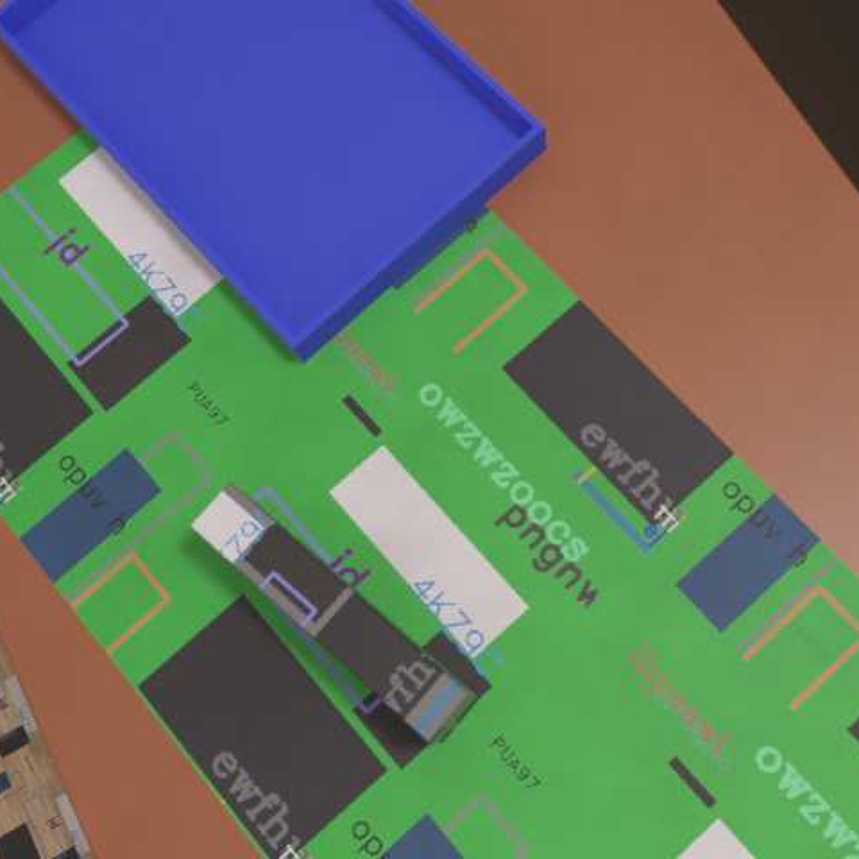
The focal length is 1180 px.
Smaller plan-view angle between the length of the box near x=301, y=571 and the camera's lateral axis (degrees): 42
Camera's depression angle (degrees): 73
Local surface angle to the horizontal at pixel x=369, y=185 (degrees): 0
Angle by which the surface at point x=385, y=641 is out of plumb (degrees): 90
